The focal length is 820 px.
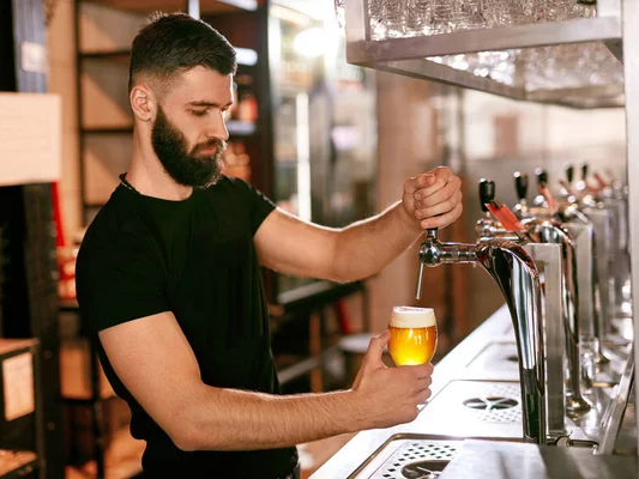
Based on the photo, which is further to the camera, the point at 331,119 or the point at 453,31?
the point at 331,119

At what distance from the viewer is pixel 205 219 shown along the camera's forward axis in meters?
1.94

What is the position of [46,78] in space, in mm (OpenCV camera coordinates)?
(-1086, -641, 3253)

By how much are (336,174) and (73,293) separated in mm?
2318

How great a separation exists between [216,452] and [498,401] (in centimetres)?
65

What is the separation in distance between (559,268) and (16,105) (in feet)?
7.38

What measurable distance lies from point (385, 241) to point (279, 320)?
110 inches

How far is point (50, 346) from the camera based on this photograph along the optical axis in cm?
327

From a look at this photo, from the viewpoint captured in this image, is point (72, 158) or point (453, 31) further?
point (72, 158)

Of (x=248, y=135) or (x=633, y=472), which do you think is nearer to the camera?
(x=633, y=472)

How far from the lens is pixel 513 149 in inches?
264

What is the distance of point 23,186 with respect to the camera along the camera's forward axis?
3137 millimetres

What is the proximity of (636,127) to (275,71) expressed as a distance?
3.68m

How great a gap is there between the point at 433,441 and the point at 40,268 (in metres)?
2.09

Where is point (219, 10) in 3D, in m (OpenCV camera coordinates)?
(-0.56, -1.30, 4.65)

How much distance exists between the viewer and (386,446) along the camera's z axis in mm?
1622

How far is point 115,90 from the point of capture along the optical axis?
4.77 meters

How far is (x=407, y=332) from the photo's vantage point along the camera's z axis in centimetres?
141

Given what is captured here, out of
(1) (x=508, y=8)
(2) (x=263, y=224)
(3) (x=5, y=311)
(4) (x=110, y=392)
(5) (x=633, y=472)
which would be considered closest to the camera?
(5) (x=633, y=472)

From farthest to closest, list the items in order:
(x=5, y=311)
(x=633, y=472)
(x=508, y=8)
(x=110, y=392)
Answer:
(x=110, y=392) → (x=5, y=311) → (x=508, y=8) → (x=633, y=472)

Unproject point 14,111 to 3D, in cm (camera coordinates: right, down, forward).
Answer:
(-114, -48, 308)

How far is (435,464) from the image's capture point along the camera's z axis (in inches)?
58.8

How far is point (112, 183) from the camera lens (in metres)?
4.76
